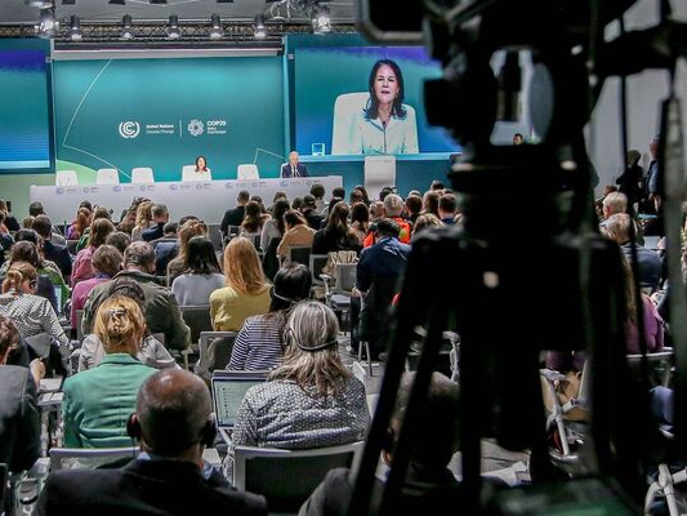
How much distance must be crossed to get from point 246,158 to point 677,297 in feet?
58.3

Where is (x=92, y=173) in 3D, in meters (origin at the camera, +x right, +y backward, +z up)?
(-4.24, -17.79, 1.43)

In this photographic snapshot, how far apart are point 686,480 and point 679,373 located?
2839 mm

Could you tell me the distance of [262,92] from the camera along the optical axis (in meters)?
18.3

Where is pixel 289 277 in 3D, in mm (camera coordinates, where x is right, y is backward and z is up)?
(-236, -4634, -86)

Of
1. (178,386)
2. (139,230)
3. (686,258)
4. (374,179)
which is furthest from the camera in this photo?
(374,179)

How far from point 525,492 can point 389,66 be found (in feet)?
55.1

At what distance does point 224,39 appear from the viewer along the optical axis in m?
18.1

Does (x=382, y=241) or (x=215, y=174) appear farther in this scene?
(x=215, y=174)

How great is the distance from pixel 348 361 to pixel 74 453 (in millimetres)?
2798

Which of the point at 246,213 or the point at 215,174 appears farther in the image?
the point at 215,174

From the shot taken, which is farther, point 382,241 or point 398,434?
point 382,241

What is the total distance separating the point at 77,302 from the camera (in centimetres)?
563

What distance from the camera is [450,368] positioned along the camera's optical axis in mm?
5142

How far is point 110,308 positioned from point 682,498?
2004 mm

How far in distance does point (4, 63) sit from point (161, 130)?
9.64ft

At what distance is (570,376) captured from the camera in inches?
163

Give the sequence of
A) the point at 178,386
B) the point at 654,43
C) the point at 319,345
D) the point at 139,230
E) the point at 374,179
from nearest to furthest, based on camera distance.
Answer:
the point at 654,43, the point at 178,386, the point at 319,345, the point at 139,230, the point at 374,179

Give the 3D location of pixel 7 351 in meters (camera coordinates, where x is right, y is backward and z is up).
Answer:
(-1.10, -3.42, -0.31)

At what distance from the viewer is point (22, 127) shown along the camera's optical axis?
16.4 meters

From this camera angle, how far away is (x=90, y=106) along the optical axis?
17.6 m

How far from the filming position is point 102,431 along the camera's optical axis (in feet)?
10.8

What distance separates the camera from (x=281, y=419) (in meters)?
3.06
